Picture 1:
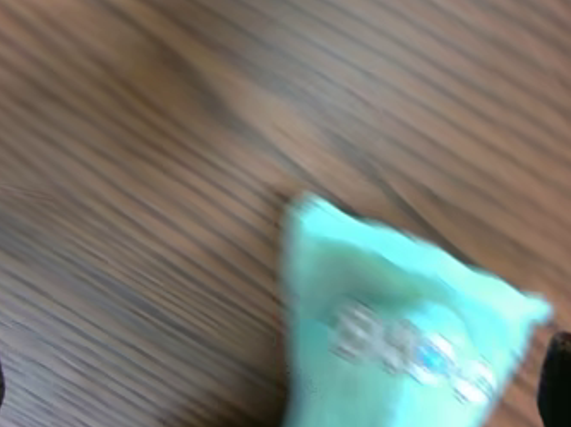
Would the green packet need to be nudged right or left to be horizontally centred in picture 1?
Left

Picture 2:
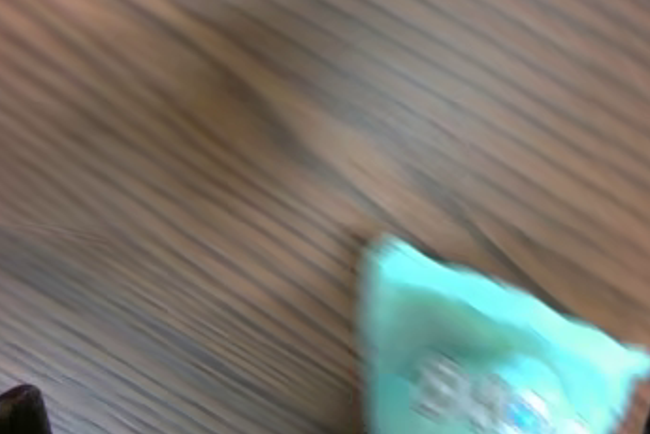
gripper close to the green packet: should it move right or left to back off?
Left

